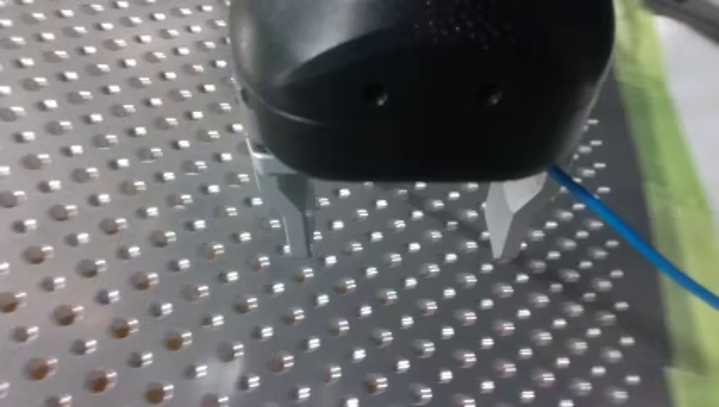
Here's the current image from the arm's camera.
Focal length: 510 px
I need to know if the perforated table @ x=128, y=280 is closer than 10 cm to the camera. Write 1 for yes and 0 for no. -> 0
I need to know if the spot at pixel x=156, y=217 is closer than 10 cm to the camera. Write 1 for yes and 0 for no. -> 0
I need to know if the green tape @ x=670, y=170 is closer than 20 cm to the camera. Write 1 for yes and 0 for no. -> 0
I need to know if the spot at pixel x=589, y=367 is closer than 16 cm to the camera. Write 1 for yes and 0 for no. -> 0
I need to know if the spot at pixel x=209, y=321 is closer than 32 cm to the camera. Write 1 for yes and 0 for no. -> 1
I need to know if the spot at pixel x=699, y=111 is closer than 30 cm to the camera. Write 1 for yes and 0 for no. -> 0
